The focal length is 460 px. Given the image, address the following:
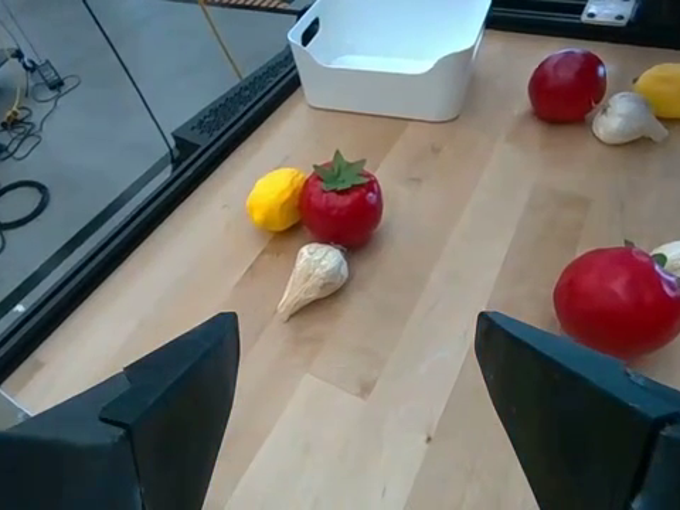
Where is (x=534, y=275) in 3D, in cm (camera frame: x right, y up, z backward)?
(14.9, -1.6, -35.9)

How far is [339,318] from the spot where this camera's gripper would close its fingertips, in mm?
240

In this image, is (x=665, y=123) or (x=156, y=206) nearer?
(x=156, y=206)

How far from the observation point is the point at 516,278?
1.176ft

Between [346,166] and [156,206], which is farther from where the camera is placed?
[156,206]

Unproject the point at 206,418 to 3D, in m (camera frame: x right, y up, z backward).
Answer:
(-0.025, -0.030, -0.083)

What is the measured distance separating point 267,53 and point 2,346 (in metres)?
2.41

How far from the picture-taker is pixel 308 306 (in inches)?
14.08

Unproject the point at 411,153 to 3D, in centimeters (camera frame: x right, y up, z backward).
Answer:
(7.2, 10.2, -47.0)

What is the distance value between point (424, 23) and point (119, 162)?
5.655ft

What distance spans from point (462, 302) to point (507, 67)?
35.3 cm

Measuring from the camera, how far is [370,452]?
0.928 feet

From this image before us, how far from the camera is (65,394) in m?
0.33

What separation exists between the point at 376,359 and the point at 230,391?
0.24 m

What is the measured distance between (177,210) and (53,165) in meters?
1.89

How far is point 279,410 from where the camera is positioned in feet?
1.00

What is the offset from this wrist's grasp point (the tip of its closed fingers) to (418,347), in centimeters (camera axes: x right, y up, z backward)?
(5.1, -4.5, -21.7)

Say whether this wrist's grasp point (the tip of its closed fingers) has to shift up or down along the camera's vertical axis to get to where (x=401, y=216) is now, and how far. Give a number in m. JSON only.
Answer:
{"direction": "up", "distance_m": 0.055}

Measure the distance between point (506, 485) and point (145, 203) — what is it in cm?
37.2

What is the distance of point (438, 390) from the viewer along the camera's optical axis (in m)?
0.30

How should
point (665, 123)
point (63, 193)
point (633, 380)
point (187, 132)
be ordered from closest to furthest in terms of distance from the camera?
point (633, 380), point (665, 123), point (187, 132), point (63, 193)

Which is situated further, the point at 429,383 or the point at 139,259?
the point at 139,259

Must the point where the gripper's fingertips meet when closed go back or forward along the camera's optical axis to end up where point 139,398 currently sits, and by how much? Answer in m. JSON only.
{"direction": "back", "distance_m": 0.046}

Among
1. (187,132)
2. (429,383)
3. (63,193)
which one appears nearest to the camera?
(429,383)

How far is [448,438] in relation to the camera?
0.28 m

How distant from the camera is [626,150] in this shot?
44.2 centimetres

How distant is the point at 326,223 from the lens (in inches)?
14.19
